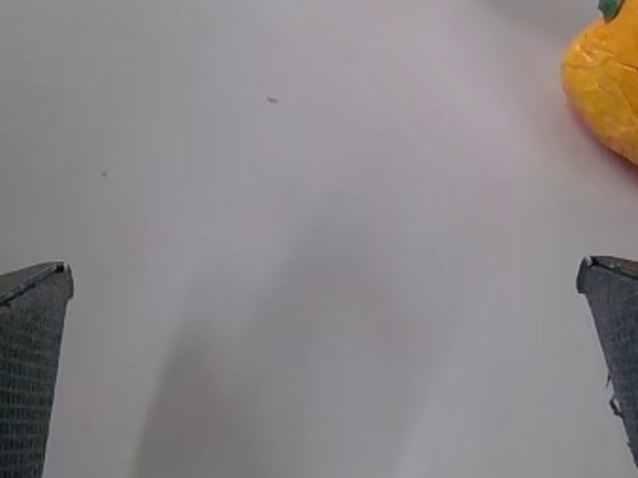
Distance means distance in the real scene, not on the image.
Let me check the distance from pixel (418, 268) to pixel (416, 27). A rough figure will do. About 3 in apart.
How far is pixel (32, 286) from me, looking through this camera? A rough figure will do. Approximately 3 in.
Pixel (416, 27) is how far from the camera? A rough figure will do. I'd estimate 8 in.
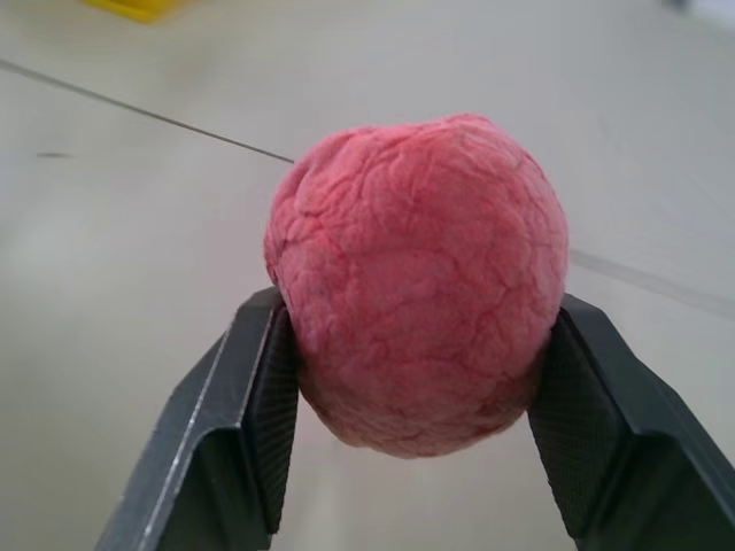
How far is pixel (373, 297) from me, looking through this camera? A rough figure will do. Approximately 3 in.
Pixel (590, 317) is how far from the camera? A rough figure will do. I'd estimate 3 in.
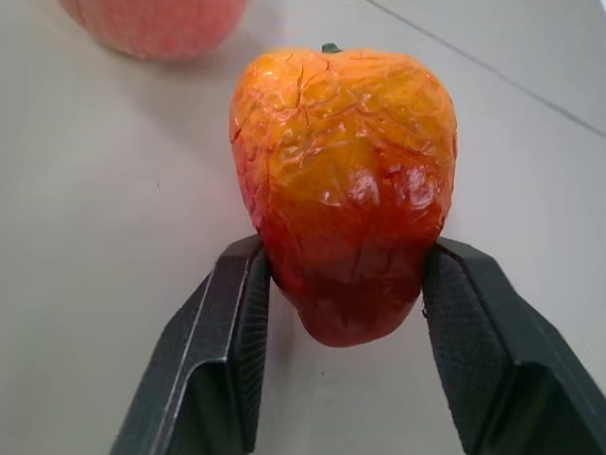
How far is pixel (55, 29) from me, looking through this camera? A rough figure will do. Approximately 5 in.
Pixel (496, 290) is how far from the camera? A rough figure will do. I'd estimate 3 in.
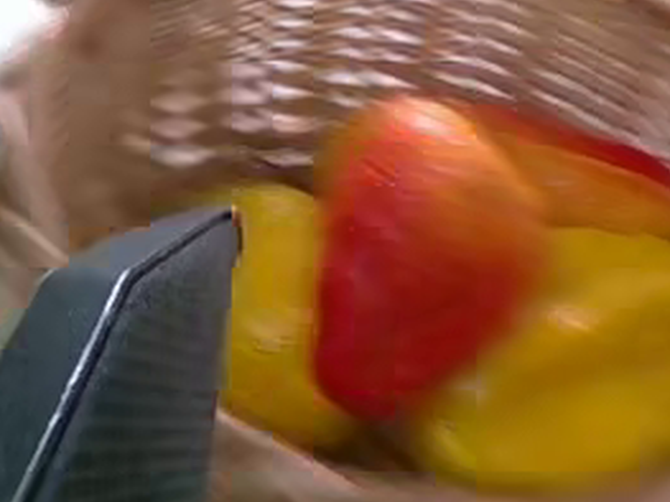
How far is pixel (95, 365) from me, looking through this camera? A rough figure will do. Approximately 3 in.
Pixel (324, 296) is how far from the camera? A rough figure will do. I'd estimate 9 in.
